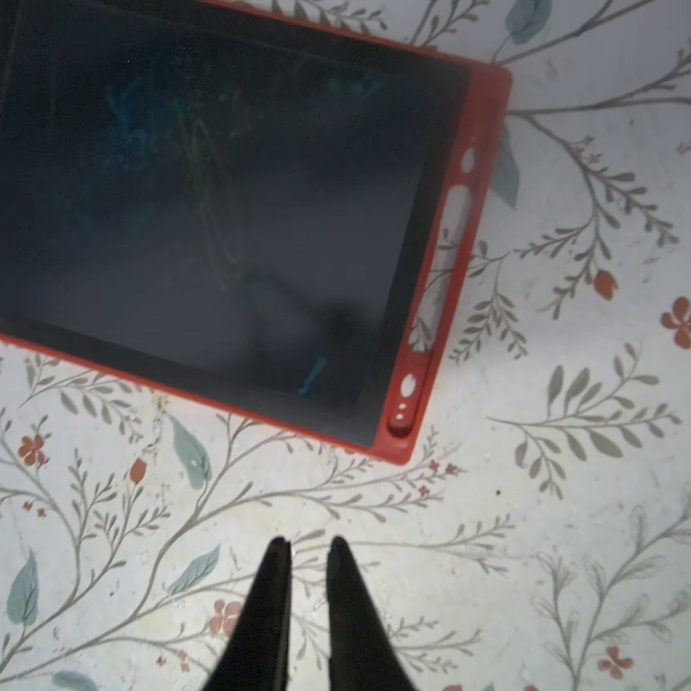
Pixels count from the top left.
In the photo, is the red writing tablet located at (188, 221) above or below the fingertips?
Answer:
In the photo, the red writing tablet located at (188, 221) is above the fingertips.
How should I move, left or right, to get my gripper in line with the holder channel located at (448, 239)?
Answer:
Right for the holder channel located at (448, 239).
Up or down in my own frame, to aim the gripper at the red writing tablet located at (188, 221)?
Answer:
Move the gripper up.
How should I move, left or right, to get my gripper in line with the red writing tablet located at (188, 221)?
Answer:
Left for the red writing tablet located at (188, 221).
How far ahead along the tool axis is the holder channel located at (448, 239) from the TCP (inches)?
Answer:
Looks like 3.4 in.
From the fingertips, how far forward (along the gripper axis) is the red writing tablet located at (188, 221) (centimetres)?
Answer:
Around 9.4 cm to go.
